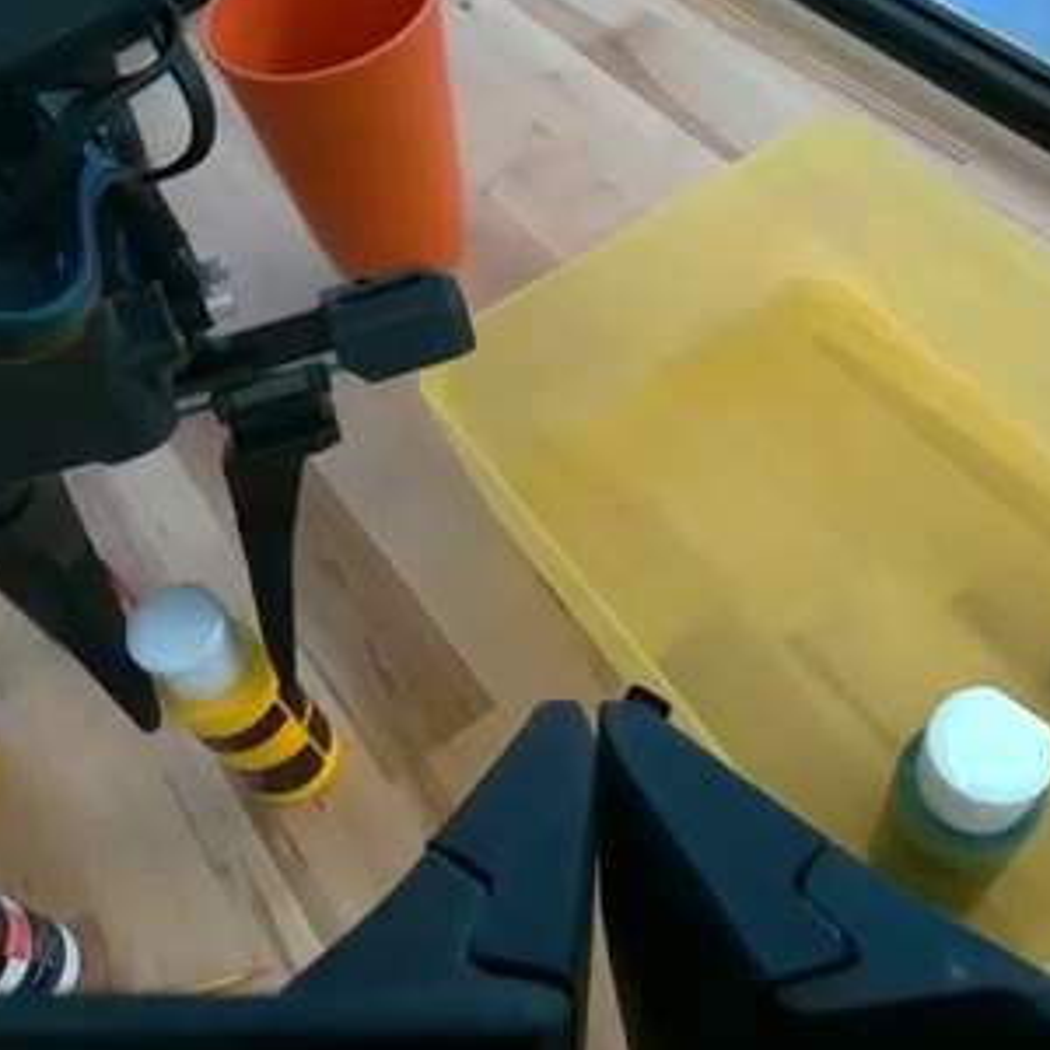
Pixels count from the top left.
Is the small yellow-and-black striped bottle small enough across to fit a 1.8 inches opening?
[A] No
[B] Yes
B
